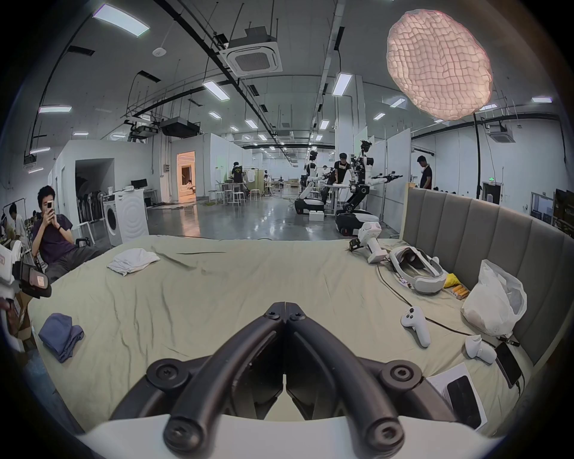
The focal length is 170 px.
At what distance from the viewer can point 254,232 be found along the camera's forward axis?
2720 millimetres

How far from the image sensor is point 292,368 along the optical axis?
74mm

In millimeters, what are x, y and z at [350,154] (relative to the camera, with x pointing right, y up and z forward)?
(2137, 2540, 5147)

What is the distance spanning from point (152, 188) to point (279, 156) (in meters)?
5.620

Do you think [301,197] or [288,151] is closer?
[301,197]

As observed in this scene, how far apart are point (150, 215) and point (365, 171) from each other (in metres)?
5.770

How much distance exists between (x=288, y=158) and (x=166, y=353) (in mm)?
7001

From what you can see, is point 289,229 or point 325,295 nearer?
point 325,295

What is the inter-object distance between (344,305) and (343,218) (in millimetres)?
2157

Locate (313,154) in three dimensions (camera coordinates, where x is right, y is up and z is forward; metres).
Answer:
(0.618, 1.766, 3.708)

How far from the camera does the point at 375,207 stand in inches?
136.68

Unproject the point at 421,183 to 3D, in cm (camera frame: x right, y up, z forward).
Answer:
(303.7, 104.2, 297.9)

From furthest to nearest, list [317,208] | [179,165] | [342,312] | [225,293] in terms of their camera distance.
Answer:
[179,165]
[317,208]
[225,293]
[342,312]

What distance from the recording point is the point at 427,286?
426mm

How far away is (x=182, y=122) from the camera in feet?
15.393

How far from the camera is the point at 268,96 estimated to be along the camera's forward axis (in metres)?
5.325

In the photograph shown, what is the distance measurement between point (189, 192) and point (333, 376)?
314.16 inches

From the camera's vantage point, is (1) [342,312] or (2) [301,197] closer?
(1) [342,312]

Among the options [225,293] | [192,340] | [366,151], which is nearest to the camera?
[192,340]

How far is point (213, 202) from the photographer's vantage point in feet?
18.715

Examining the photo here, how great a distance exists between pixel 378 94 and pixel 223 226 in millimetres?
7006

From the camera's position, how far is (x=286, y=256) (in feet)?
2.552

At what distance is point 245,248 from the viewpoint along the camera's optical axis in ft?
2.827
